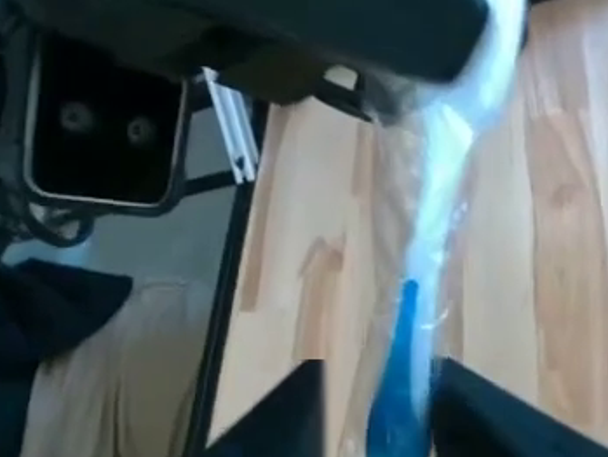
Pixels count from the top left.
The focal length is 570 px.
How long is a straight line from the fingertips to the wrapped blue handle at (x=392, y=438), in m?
0.017
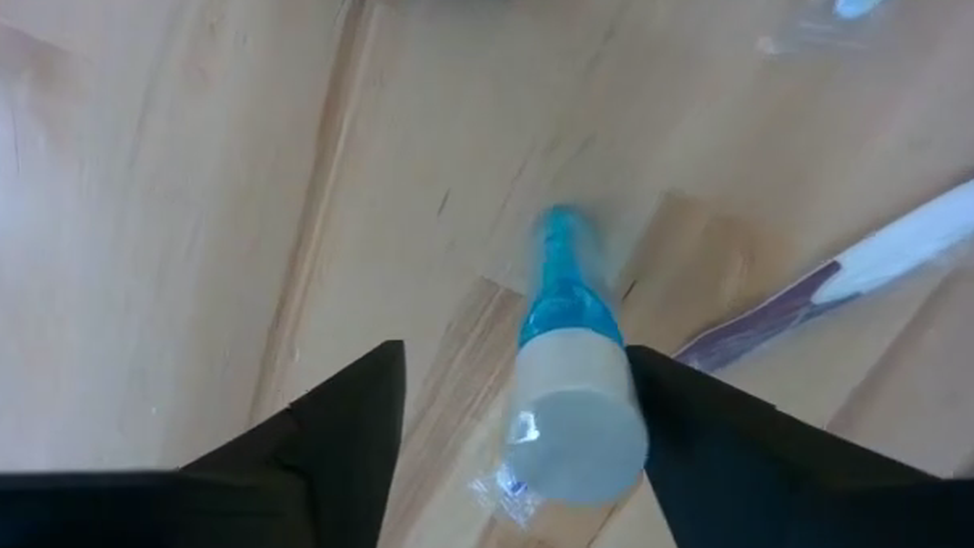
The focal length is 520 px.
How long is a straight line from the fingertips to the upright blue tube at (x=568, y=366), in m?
0.028
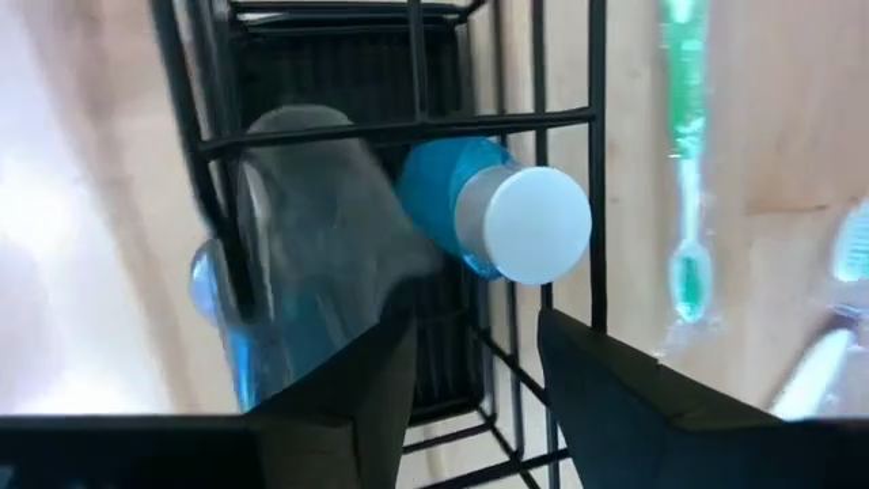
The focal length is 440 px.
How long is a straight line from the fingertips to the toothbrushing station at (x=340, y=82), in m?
0.129
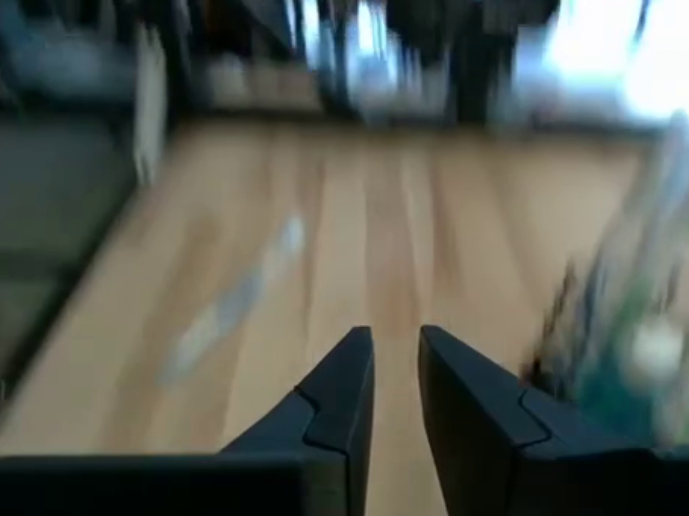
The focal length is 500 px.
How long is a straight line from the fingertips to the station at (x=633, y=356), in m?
0.178
